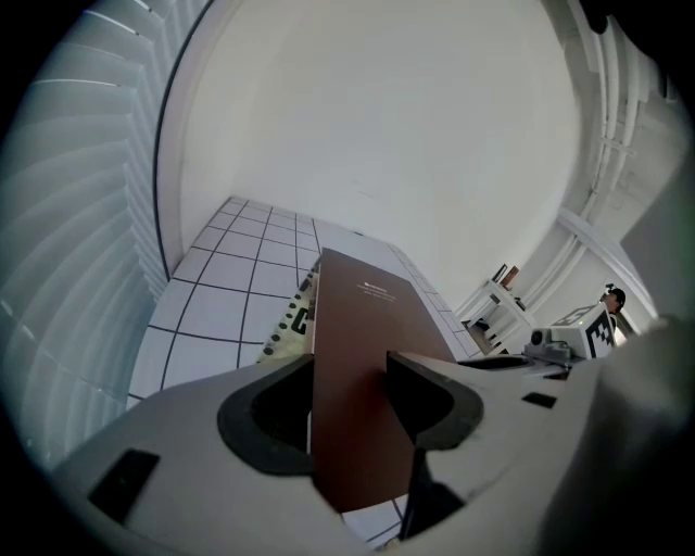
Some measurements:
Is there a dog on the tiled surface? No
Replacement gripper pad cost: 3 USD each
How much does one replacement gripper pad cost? 3 USD
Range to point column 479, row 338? It's roughly 2239 mm from the lens.
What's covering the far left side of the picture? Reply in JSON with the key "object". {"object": "window blinds"}
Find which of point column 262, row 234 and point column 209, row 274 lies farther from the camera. I'd go with point column 262, row 234.
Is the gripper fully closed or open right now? Open, around a brown object
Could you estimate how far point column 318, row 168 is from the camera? About 383 mm.
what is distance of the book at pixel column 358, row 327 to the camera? Somewhere near 113 mm.
